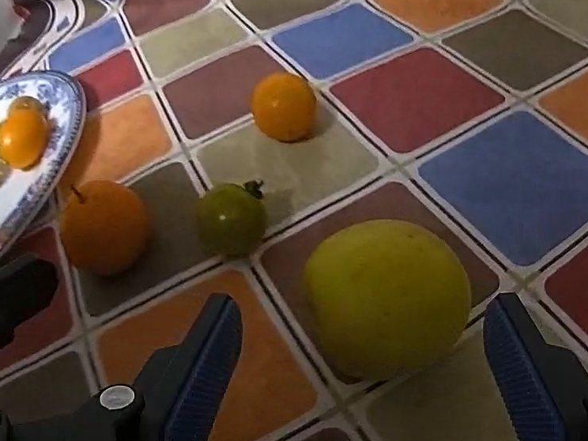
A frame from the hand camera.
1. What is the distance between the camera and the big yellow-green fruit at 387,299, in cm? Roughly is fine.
Depth: 13 cm.
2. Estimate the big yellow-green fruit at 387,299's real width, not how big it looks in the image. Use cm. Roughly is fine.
5 cm
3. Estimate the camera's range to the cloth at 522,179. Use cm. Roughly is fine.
Roughly 20 cm from the viewpoint.
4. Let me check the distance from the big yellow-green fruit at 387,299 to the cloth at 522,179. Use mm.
104 mm
